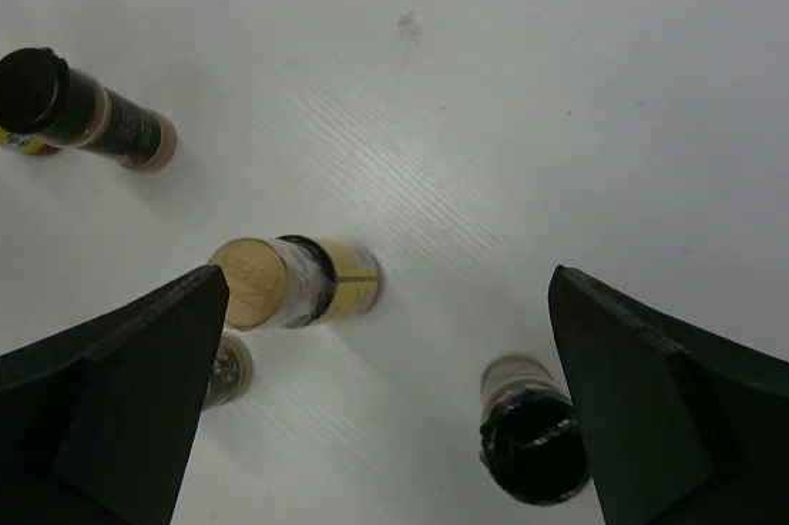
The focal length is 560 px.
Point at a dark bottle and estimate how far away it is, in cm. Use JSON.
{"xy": [36, 94], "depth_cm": 24.6}
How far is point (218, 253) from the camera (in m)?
0.175
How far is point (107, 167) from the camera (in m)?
0.350
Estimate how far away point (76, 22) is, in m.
0.367
